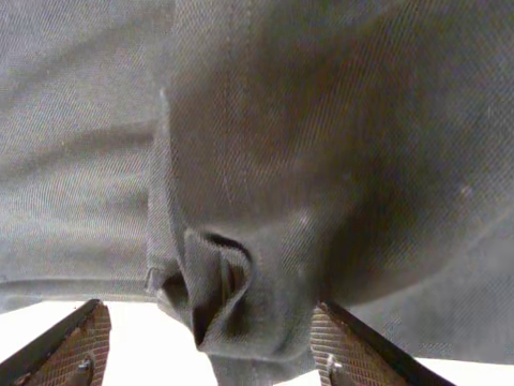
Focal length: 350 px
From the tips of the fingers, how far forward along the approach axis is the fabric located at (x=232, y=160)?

approximately 0.028 metres

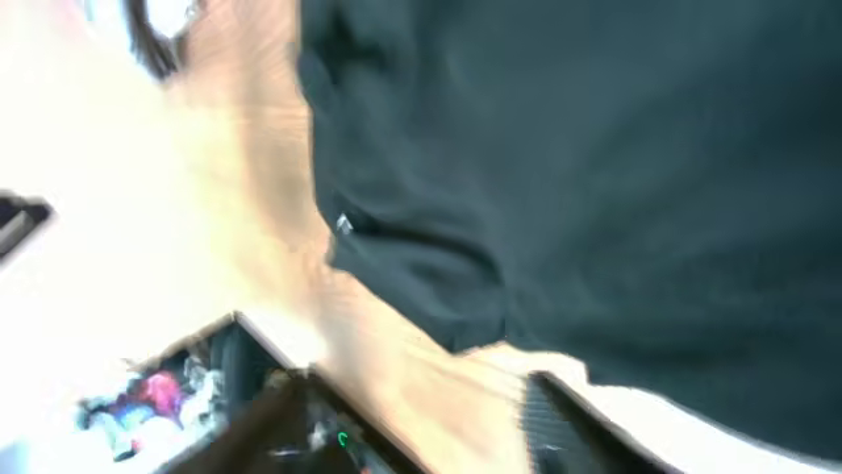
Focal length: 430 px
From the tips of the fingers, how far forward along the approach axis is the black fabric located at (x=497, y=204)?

approximately 0.104 metres

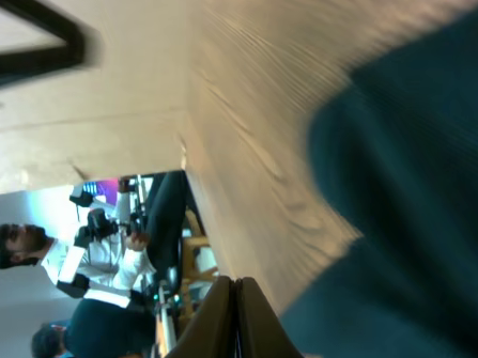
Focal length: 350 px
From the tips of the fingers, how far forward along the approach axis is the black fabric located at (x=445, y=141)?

approximately 0.062 metres

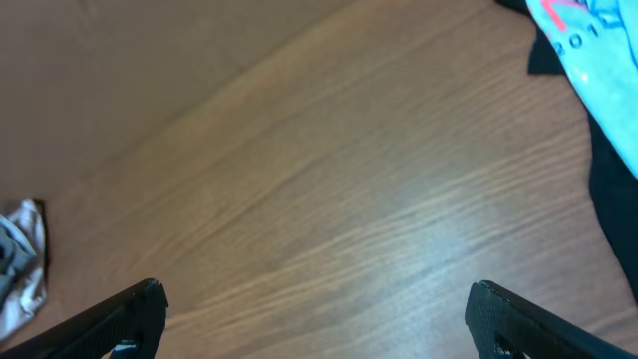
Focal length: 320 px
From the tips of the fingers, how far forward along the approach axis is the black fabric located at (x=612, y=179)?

approximately 0.197 metres

